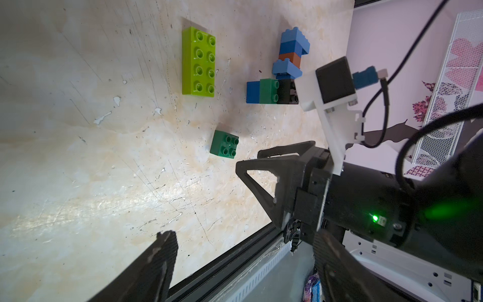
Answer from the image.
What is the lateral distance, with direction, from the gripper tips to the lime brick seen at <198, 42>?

left 47mm

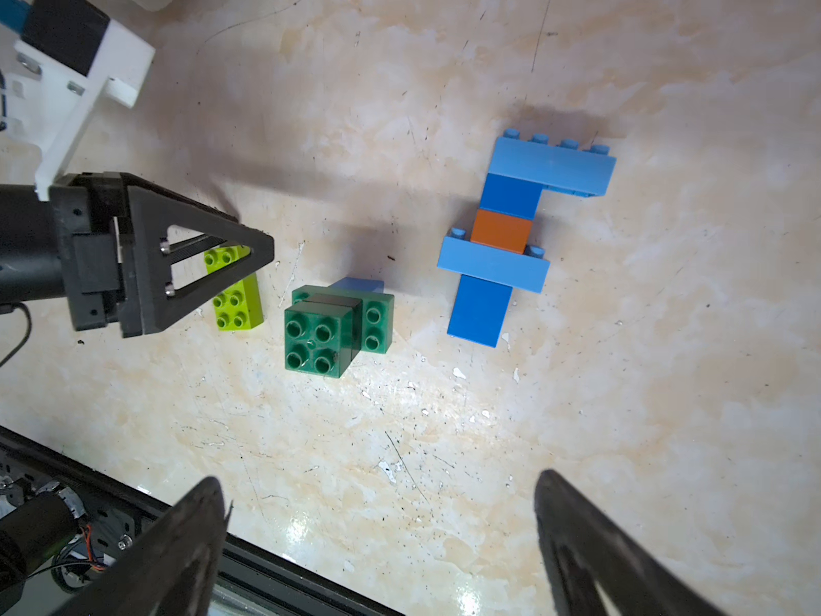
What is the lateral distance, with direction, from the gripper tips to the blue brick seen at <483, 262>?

right 63mm

